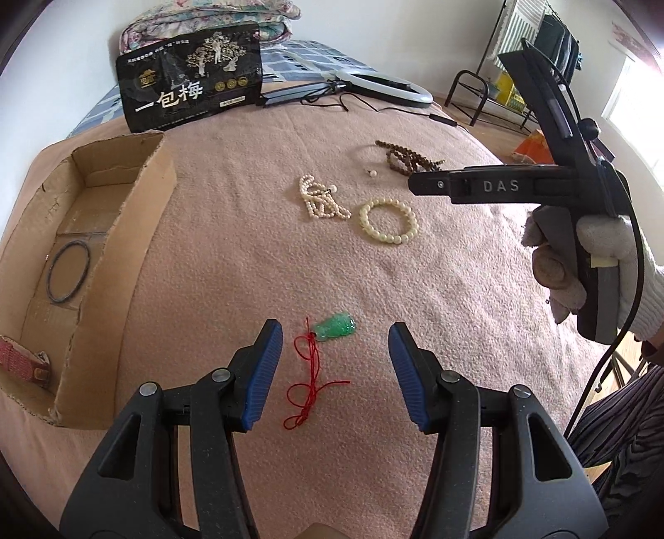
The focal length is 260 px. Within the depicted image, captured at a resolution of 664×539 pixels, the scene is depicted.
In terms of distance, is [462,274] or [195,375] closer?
[195,375]

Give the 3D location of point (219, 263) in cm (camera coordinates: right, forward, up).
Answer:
(-9.1, 19.0, -0.2)

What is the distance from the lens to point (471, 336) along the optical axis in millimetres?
191

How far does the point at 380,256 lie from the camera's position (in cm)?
22.2

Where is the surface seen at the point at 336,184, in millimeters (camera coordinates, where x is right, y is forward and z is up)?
(4, 269, 83)

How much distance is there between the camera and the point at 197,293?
0.173 metres

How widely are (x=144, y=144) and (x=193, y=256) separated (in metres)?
0.138

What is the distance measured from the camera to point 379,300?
19.7cm

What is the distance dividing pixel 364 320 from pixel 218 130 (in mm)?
321

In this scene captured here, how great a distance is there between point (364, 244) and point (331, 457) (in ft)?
0.566

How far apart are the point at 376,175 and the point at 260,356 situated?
0.851 ft

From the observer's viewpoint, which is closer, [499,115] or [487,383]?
[487,383]

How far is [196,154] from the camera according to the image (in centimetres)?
26.9

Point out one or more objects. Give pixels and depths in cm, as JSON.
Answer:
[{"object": "box", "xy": [154, 199], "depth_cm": 18.0}, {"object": "green pendant", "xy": [335, 326], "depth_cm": 17.7}, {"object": "pink blanket", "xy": [233, 232], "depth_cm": 20.9}]

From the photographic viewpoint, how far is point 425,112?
0.482 m

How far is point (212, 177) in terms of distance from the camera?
0.811ft

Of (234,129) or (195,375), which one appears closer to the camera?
(195,375)

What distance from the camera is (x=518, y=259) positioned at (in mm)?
258
